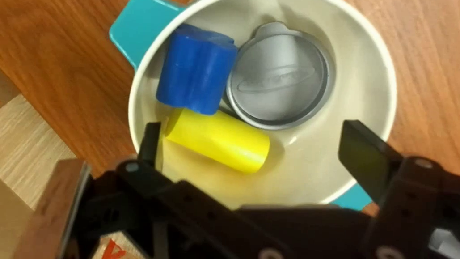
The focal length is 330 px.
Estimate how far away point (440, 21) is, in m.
0.20
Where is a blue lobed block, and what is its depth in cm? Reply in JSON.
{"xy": [202, 50], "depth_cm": 15.8}
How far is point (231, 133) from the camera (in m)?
0.20
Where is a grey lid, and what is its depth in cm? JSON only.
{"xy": [280, 81], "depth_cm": 20.8}
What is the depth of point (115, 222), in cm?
11.5
